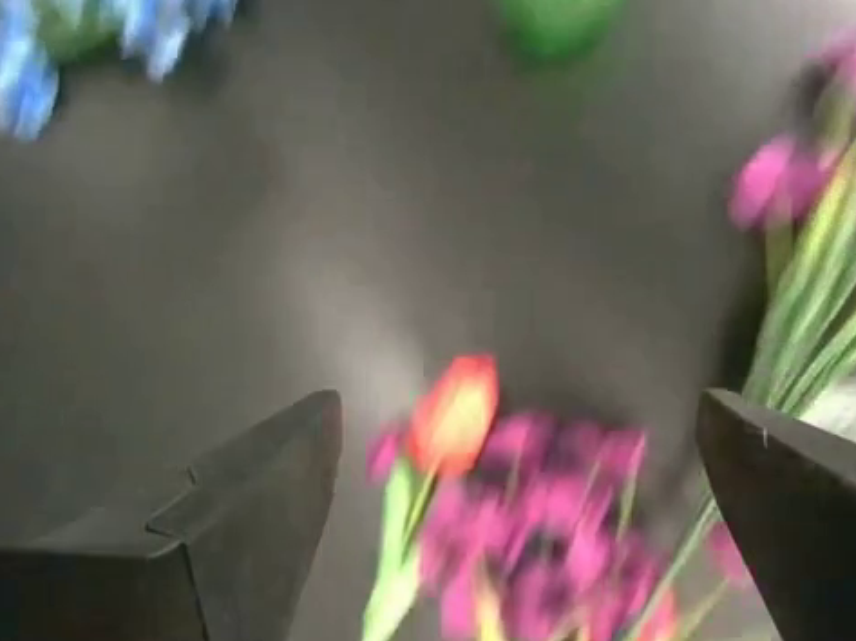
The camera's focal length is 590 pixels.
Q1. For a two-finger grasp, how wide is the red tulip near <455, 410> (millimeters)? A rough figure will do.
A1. 37 mm.

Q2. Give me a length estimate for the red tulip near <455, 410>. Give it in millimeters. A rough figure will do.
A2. 60 mm.

